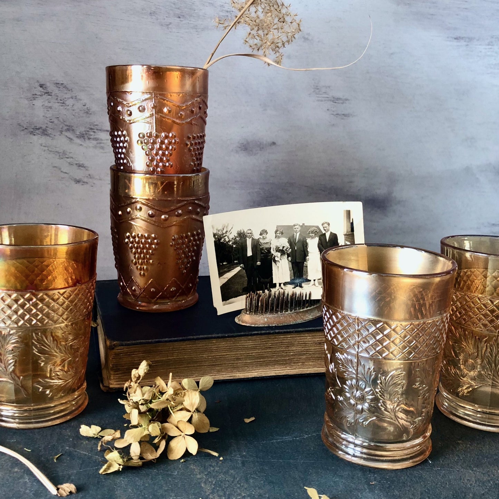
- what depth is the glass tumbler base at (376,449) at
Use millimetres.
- around 458 millimetres
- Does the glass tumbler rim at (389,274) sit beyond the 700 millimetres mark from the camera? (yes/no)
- no
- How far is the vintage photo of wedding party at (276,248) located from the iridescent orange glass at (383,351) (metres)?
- around 0.151 metres
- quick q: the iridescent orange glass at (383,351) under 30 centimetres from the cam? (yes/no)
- no
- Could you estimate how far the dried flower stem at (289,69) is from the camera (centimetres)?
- around 55.2 centimetres
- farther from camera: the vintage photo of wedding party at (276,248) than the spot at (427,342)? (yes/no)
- yes
